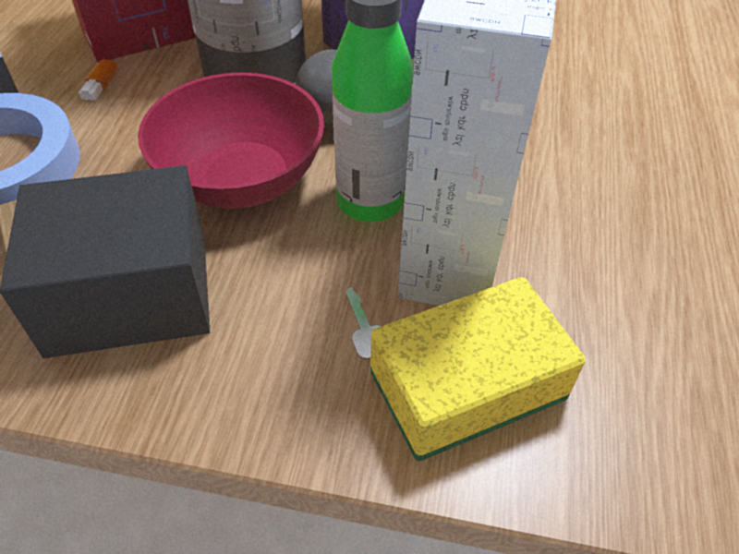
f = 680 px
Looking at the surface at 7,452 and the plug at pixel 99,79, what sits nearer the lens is the plug at pixel 99,79.
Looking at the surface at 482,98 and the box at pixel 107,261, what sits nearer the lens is the surface at 482,98.
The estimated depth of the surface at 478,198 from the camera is 34.5 cm.
